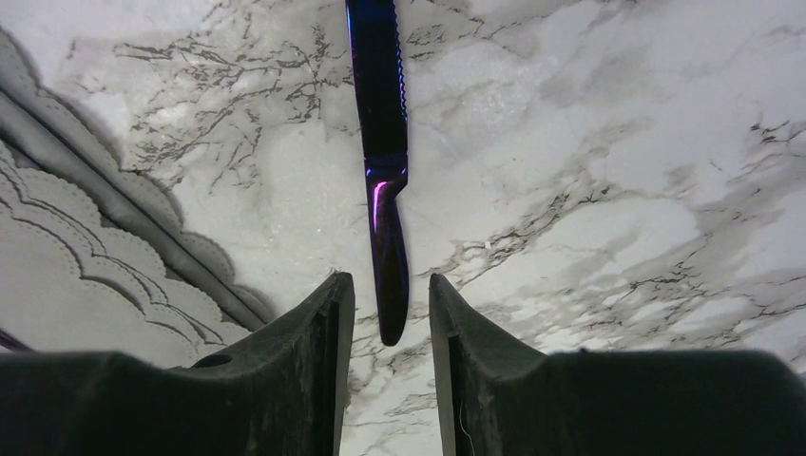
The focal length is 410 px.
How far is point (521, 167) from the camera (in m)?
0.185
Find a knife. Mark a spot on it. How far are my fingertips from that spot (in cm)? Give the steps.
Where the fingertips would meet: pixel (390, 282), depth ≈ 14.9 cm
Knife: pixel (387, 87), depth ≈ 16.2 cm
Ahead = object depth - fingertip depth = 16.2 - 14.9 = 1.3 cm
Right of the fingertips ≈ -0.2 cm
Down from the fingertips ≈ -7.5 cm
Total distance = √(ahead² + right² + down²) = √(1.3² + (-0.2)² + (-7.5)²) = 7.6 cm
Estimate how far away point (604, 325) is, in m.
0.241
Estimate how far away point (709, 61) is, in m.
0.162
